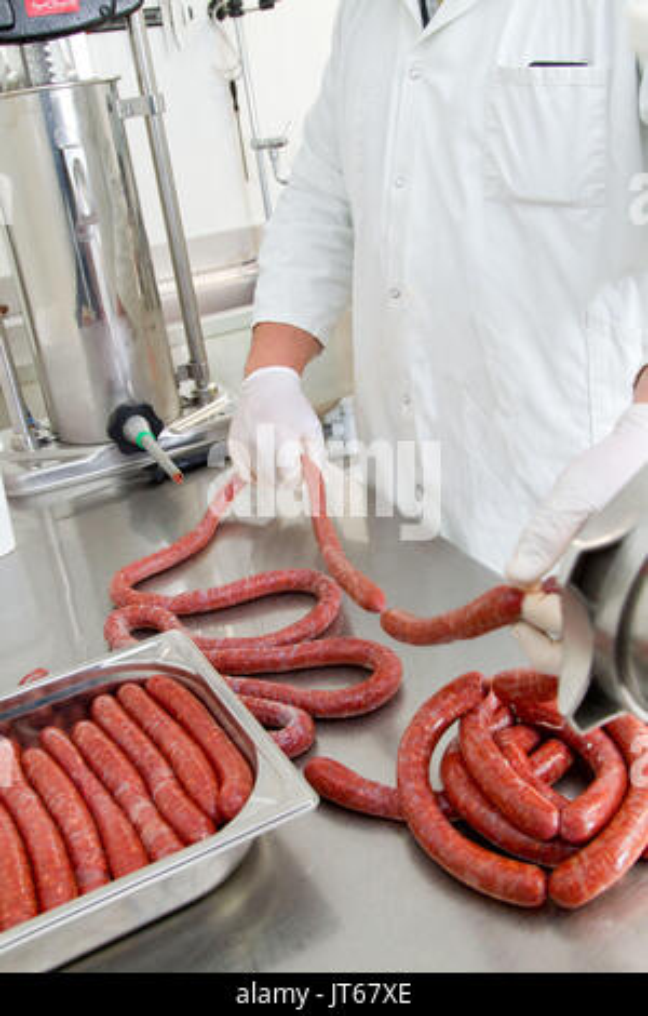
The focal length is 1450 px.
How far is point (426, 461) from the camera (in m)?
1.526
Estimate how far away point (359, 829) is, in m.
1.113
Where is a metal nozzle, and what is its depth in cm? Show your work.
Location: (150, 446)
Edges: (128, 420), (182, 480)
Size in pixels = √((182 - 128)² + (480 - 420)²) = 81 px
Real size ≈ 9.0 cm
Distance from the camera = focal length × real size / size in pixels = 1450 × 9.0 / 81 = 161.1 cm
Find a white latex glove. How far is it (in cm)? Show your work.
Location: (275, 429)
Edges: (273, 368), (275, 485)
Size in pixels = √((275 - 273)² + (485 - 368)²) = 117 px
Real size ≈ 11.8 cm
Distance from the camera = focal length × real size / size in pixels = 1450 × 11.8 / 117 = 146.2 cm
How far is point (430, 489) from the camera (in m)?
1.523
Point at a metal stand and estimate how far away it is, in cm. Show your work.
Location: (171, 206)
Edges: (137, 11), (206, 400)
Size in pixels = √((206 - 137)² + (400 - 11)²) = 395 px
Real size ≈ 45.1 cm
Distance from the camera = focal length × real size / size in pixels = 1450 × 45.1 / 395 = 165.6 cm
